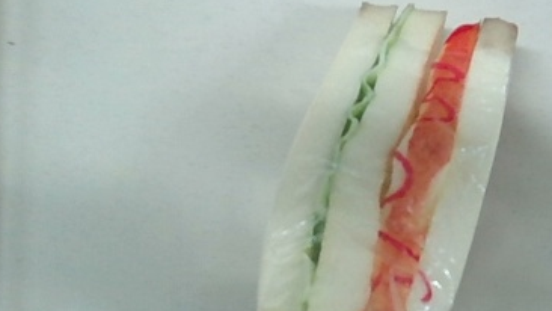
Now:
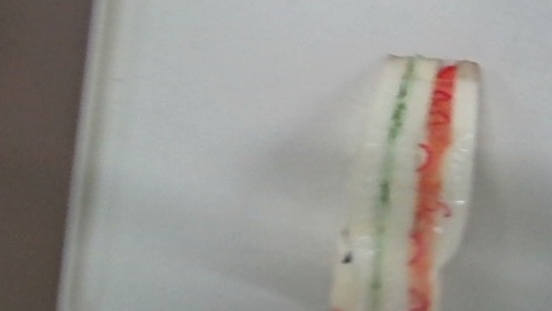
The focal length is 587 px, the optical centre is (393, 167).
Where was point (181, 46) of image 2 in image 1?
out of view
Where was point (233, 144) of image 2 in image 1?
[175, 129]
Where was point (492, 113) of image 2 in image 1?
[543, 77]
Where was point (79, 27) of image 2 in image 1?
out of view
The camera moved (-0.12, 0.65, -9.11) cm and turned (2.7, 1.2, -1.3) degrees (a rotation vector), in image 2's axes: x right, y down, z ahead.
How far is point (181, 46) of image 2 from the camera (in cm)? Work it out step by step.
In image 1: out of view, so can't triangulate
Depth: about 29.9 cm
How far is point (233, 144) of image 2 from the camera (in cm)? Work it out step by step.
In image 1: (175, 129)
Lens distortion: small
Without the rotation = (175, 129) rotated by (-2.7, -1.2, 1.3) degrees = (162, 151)
Disparity in x = 162 - 233 = -71 px
Pixels from centre = 162 - 393 = -231 px
Depth = (focal length * move right - pixels from centre * move ahead) / disparity = (587 * (-0.12) - (-231) * (-9.11)) / (-71) = (-70.44 - 2104.41) / (-71) = -2174.85 / (-71) = 30.6 cm
